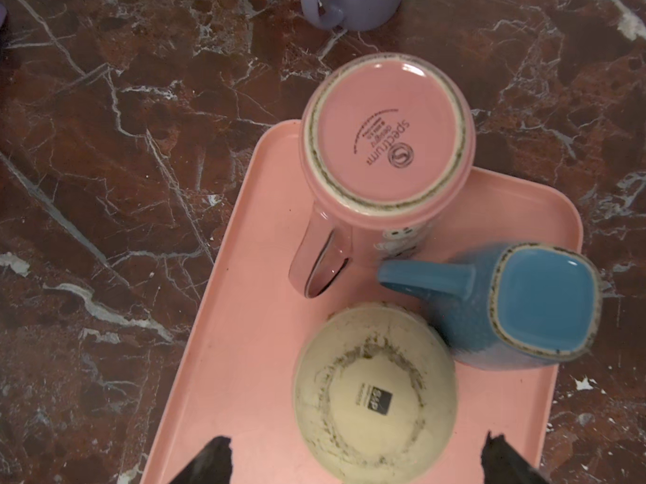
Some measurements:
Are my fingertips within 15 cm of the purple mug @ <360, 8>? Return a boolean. False
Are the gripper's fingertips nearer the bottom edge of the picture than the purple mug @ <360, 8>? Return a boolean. True
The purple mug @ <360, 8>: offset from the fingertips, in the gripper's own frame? Right 1.0 cm / up 15.1 cm / forward 26.9 cm
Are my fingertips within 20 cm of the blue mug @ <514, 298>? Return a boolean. True
